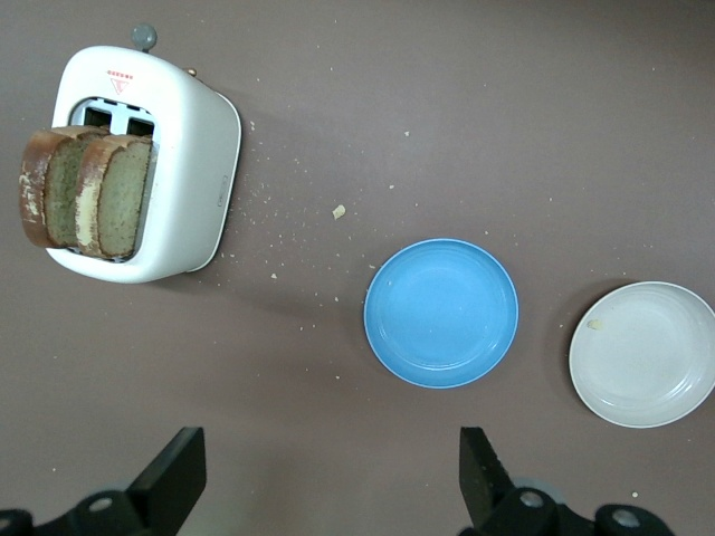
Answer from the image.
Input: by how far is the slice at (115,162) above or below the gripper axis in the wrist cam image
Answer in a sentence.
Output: Shift 5.4 inches up to line up.
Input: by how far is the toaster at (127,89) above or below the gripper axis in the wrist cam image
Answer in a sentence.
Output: Shift 8.3 inches up to line up.
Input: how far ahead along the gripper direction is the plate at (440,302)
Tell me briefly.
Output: 16.1 inches ahead.
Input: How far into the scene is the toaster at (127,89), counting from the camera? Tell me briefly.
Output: Roughly 15.5 inches from the viewpoint.
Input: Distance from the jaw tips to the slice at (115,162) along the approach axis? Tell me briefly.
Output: Close to 7.9 inches.
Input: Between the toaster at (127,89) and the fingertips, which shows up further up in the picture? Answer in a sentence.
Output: In the picture, the toaster at (127,89) appears further up.
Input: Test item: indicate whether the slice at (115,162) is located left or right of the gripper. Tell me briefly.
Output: Left, judging by the image.
